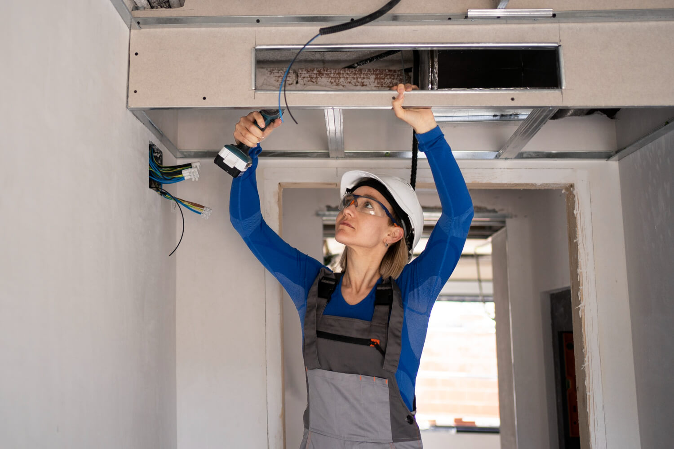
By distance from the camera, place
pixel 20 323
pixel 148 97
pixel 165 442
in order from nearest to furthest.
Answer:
1. pixel 20 323
2. pixel 148 97
3. pixel 165 442

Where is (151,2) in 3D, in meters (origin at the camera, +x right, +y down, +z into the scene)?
(-0.60, -0.72, 1.74)

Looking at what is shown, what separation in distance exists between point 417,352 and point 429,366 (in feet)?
23.2

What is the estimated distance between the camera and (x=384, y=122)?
2418 millimetres

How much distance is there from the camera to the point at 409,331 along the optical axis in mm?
1786

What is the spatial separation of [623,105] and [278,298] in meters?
1.51

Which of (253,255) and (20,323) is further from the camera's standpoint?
(253,255)

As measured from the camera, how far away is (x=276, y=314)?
7.68 ft

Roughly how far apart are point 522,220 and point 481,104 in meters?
1.93

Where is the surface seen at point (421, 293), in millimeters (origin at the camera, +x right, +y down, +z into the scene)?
(284, 233, 1799)

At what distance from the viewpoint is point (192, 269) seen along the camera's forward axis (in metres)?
2.34

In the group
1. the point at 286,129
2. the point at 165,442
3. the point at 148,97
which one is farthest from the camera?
the point at 286,129

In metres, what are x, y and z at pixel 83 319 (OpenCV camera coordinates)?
(-0.64, 0.24, 1.35)

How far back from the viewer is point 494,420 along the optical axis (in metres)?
7.85

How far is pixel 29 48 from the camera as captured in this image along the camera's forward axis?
3.73ft

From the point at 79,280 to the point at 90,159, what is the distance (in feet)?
1.06

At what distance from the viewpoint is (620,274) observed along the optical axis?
231 cm

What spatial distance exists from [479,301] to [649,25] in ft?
21.6

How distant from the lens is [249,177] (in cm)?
197

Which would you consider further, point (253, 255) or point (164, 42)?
point (253, 255)

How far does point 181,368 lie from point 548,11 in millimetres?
1944

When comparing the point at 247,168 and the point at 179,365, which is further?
the point at 179,365

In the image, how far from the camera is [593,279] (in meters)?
2.31
